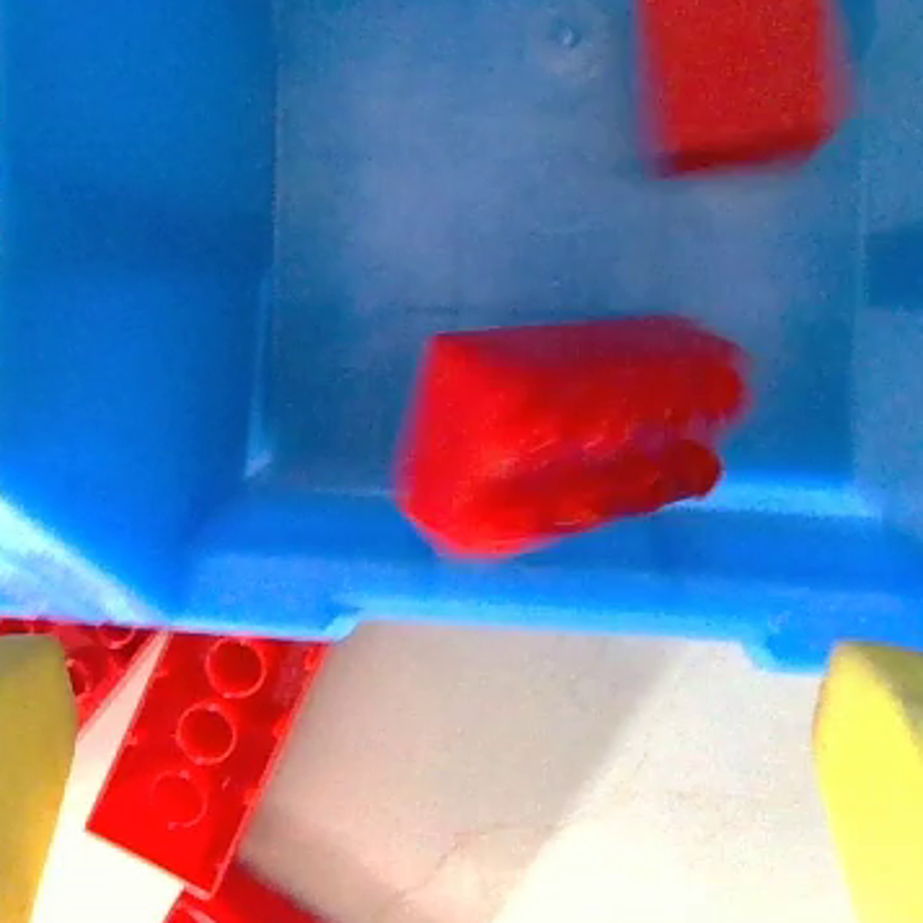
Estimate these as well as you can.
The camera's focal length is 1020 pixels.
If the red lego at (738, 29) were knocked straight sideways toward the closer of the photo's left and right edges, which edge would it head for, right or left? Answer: right
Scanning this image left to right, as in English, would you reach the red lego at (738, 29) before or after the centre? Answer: after
